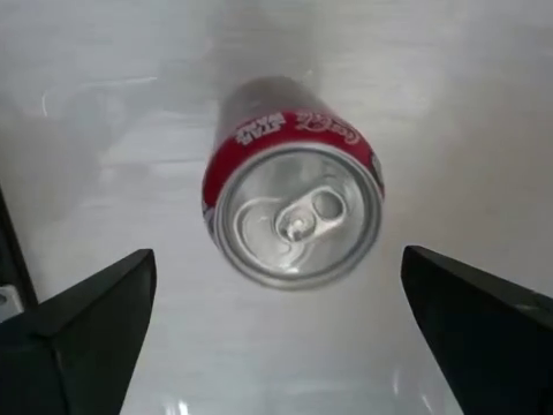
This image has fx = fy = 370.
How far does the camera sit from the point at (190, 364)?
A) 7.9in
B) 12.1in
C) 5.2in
B
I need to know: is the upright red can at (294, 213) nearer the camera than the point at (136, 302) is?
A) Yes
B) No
B
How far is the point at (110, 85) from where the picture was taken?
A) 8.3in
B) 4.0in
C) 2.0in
A
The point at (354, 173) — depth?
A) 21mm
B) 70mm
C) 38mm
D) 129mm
D
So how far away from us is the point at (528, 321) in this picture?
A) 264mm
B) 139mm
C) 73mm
C
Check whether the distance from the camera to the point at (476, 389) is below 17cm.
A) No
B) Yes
B
